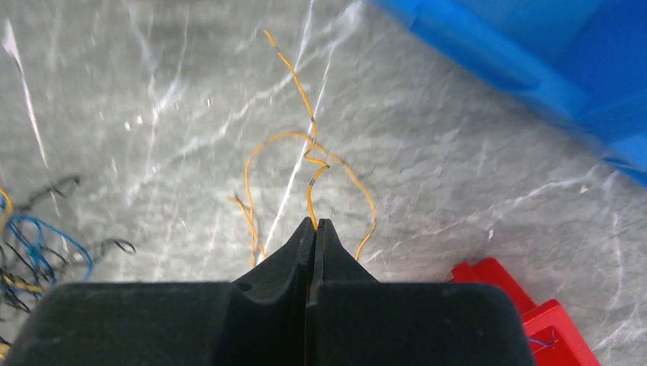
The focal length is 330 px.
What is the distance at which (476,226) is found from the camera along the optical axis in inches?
9.81

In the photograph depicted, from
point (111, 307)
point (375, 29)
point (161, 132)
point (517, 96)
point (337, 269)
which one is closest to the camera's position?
point (111, 307)

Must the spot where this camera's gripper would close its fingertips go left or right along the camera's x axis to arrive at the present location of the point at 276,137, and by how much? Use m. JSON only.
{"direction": "left", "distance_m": 0.032}

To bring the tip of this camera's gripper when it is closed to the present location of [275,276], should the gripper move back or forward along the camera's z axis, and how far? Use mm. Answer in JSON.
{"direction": "back", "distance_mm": 69}

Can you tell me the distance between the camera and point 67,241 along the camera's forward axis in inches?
10.45

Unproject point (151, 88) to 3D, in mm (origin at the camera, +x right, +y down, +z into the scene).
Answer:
(-124, -65, 230)

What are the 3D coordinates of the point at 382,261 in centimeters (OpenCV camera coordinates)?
(4.2, 6.3, 26.0)

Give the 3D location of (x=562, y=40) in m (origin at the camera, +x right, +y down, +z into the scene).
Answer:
(0.150, -0.090, 0.210)

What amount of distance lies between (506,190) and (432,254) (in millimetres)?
72

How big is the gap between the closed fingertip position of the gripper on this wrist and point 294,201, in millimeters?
102

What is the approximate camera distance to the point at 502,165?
236 mm

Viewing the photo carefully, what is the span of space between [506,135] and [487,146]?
14 mm

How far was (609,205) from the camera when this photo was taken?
9.49 inches

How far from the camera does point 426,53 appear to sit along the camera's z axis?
8.55 inches

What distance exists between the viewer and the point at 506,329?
0.03 m

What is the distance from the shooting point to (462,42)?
0.17 meters

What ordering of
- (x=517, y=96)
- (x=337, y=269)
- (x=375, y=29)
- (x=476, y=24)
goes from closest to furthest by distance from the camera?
(x=337, y=269) < (x=476, y=24) < (x=517, y=96) < (x=375, y=29)

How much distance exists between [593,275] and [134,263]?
0.37 m

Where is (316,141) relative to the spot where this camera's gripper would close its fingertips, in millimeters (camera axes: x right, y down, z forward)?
(-4, -47, 87)

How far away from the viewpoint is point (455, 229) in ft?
0.82

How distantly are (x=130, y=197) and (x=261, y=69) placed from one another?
142 mm

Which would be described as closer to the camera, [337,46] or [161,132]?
[337,46]

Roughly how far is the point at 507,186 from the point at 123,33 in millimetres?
288

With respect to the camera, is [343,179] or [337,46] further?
[343,179]

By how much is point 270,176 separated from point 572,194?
222 mm

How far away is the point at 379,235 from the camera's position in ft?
0.83

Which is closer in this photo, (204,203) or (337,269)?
(337,269)
